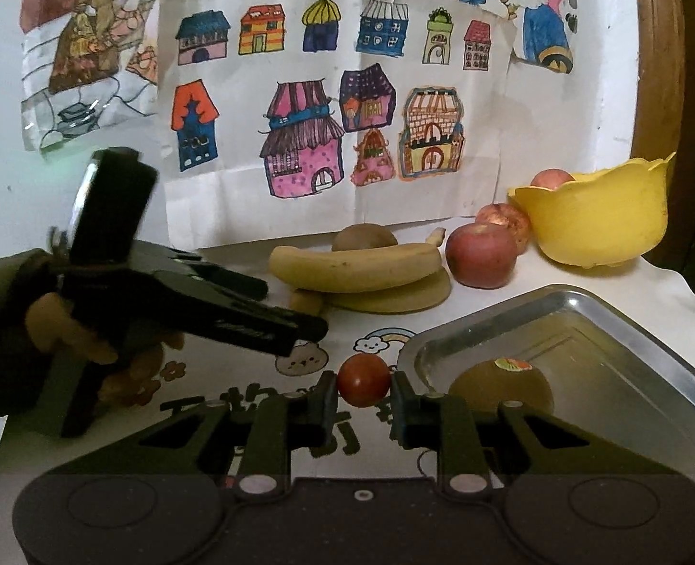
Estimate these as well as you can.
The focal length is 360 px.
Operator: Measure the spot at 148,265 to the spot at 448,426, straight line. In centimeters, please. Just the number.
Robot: 17.0
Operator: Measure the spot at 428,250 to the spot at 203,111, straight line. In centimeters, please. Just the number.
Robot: 22.8
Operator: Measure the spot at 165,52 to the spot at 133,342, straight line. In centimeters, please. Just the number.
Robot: 24.1
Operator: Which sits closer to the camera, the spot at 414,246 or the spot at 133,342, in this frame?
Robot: spot at 133,342
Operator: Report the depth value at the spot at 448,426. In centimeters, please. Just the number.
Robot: 7.5
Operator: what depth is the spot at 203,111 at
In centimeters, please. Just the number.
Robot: 27.2
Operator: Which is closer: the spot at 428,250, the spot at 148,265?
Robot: spot at 148,265
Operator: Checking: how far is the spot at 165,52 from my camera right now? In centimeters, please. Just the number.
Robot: 23.2
